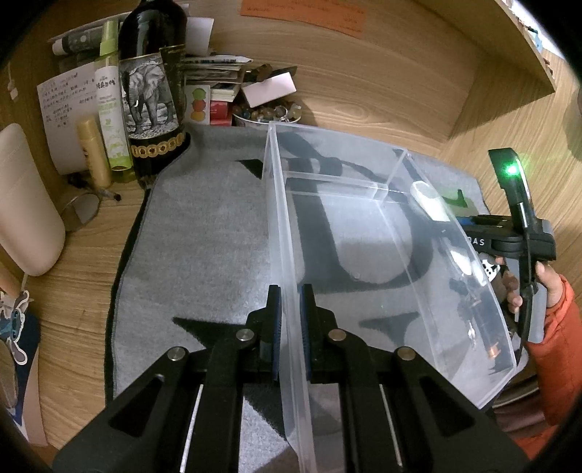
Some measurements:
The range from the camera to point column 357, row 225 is 236 millimetres.
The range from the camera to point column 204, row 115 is 247 millimetres.
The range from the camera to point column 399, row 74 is 319 millimetres.
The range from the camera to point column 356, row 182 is 257 millimetres.
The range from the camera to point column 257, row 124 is 282 millimetres.
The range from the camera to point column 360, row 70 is 315 millimetres.
